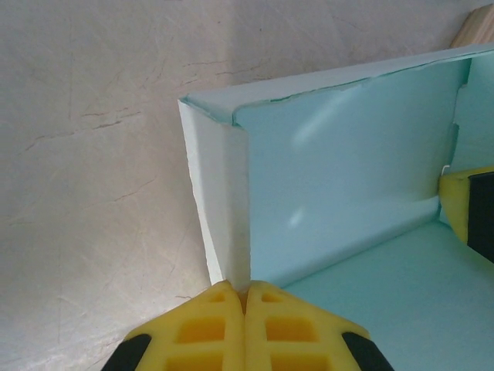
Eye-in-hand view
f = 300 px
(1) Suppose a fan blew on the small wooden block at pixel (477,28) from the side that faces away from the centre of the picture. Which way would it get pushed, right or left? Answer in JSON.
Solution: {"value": "left"}
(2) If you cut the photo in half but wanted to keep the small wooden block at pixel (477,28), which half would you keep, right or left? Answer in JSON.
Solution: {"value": "right"}
